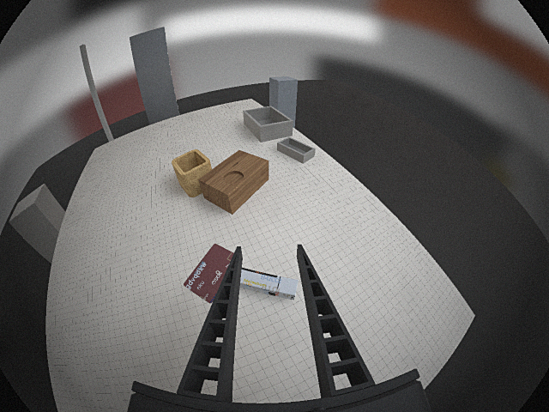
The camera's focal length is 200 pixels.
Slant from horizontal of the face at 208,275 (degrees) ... 0
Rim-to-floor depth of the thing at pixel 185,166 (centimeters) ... 5
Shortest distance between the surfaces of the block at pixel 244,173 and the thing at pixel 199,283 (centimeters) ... 6
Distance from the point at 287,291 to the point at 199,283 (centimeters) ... 13
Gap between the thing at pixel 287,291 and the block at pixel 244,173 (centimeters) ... 11
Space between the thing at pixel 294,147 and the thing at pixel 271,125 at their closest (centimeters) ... 4
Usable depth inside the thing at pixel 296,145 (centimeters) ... 2
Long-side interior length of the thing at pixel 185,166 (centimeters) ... 6
